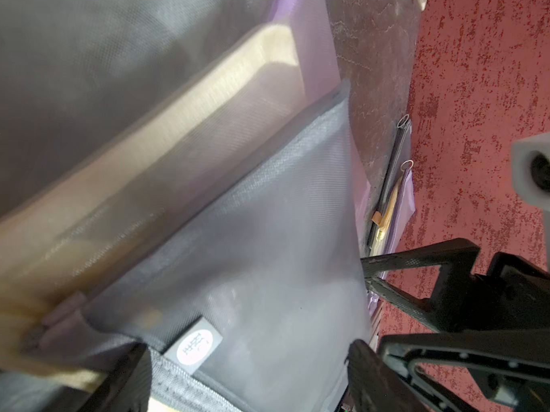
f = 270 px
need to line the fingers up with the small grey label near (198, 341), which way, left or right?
left

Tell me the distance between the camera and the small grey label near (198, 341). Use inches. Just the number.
4.3

